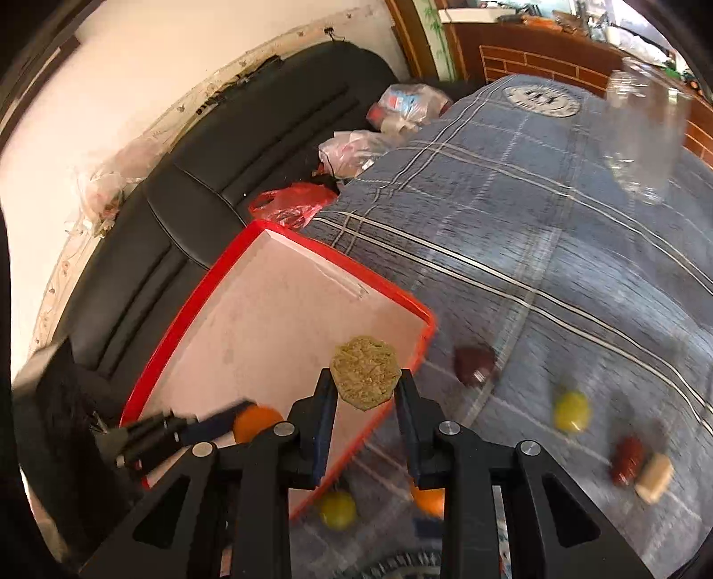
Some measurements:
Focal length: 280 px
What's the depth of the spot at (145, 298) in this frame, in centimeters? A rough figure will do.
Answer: 69 centimeters
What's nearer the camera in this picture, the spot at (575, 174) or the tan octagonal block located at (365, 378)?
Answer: the tan octagonal block located at (365, 378)
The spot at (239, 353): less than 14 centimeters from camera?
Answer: nope
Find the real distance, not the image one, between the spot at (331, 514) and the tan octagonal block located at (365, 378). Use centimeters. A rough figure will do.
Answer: 11 centimeters
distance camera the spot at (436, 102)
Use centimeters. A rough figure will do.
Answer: 65 centimeters
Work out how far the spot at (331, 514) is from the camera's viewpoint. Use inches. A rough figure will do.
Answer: 5 inches
